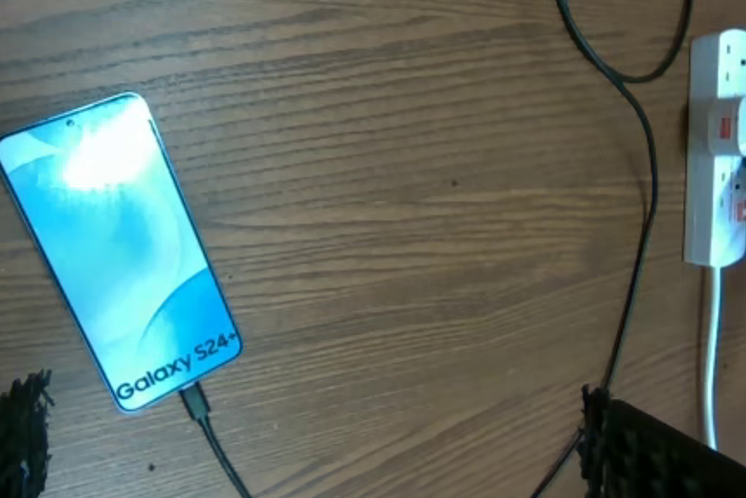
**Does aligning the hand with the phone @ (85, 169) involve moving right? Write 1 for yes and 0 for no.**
0

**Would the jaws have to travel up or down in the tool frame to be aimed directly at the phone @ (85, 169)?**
To aim directly at the phone @ (85, 169), the end effector must shift, in its own frame, down.

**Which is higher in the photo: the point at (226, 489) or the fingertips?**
The fingertips are higher in the photo.

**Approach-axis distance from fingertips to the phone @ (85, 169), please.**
Measured along the approach axis, the fingertips are short of the phone @ (85, 169) by 19.1 cm.

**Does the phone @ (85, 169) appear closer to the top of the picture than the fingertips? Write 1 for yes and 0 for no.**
1.

